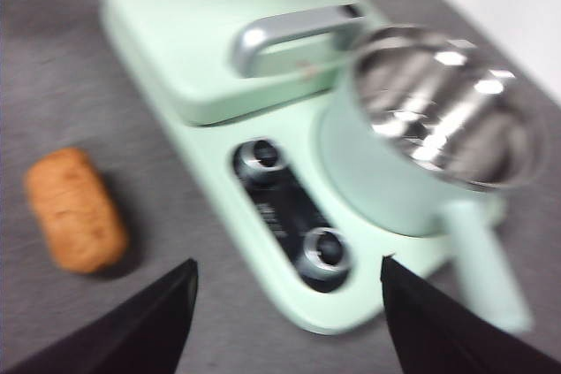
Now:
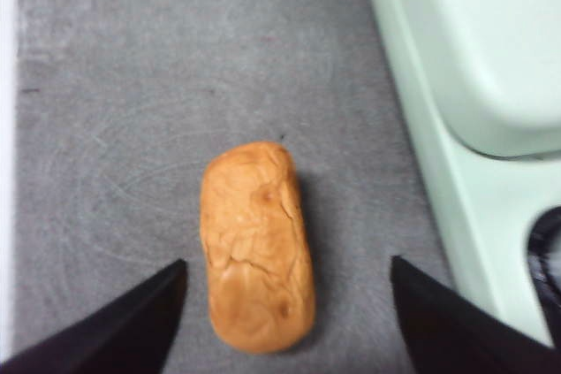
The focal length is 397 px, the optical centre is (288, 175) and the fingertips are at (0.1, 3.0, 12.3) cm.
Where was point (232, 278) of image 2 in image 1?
[60, 223]
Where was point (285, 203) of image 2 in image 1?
[84, 174]
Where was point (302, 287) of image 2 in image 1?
[108, 218]
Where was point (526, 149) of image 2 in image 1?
[223, 115]
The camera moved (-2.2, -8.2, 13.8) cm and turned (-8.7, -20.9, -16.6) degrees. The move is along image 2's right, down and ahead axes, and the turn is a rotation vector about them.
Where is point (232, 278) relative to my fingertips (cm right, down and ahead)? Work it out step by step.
Same point in image 1: (60, 223)
Lens distortion: small
Without the rotation = (60, 223) rotated by (8.7, 20.9, 16.6) degrees = (228, 121)
Disparity in y = 121 - 278 = -157 px
Pixels from centre = 121 - 175 = -54 px
Depth = (focal length * move down - pixels from centre * move ahead) / disparity = (397 * (-8.2) - (-54) * 13.8) / (-157) = (-3255.4 - (-745.2)) / (-157) = -2510.2 / (-157) = 16.0 cm
Right of the camera = (x - centre x) * depth / focal length = (232 - 288) * 16.0 / 397 = -2.3 cm
Down from the camera = (y - centre y) * depth / focal length = (278 - 175) * 16.0 / 397 = 4.2 cm
From the fingertips = (right, down, depth) - fingertips = (-2.3, 4.2, 16.0) - (0.1, 3.0, 12.3) = (-2.4, 1.2, 3.7) cm
Between the fingers? no
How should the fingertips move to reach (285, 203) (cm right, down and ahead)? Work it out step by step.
Same point in image 1: (84, 174)
Lens distortion: small
Without the rotation = (84, 174) rotated by (8.7, 20.9, 16.6) degrees = (256, 83)
Disparity in y = 83 - 203 = -120 px
Pixels from centre = 83 - 175 = -92 px
Depth = (focal length * move down - pixels from centre * move ahead) / disparity = (397 * (-8.2) - (-92) * 13.8) / (-120) = (-3255.4 - (-1269.6)) / (-120) = -1985.8 / (-120) = 16.5 cm
Right of the camera = (x - centre x) * depth / focal length = (285 - 288) * 16.5 / 397 = -0.1 cm
Down from the camera = (y - centre y) * depth / focal length = (203 - 175) * 16.5 / 397 = 1.2 cm
From the fingertips = (right, down, depth) - fingertips = (-0.1, 1.2, 16.5) - (0.1, 3.0, 12.3) = (-0.2, -1.8, 4.2) cm
Between the fingers? no
